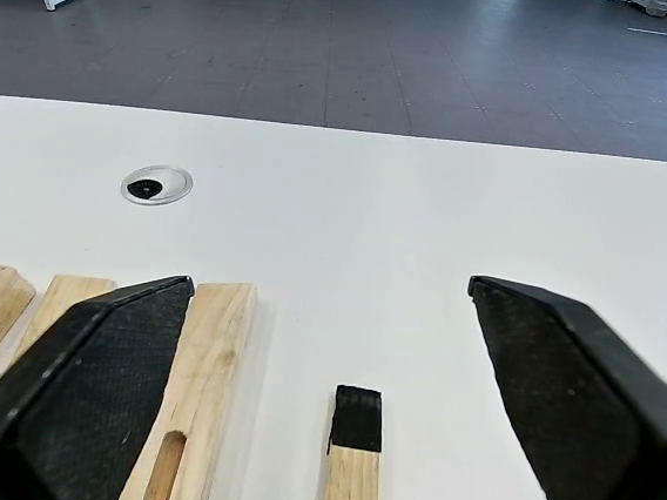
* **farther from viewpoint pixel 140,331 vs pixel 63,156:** pixel 63,156
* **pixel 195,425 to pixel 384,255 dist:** 18 centimetres
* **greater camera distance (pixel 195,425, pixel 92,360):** pixel 195,425
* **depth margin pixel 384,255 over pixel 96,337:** 22 centimetres
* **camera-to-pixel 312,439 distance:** 19 centimetres
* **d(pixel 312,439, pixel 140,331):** 14 centimetres
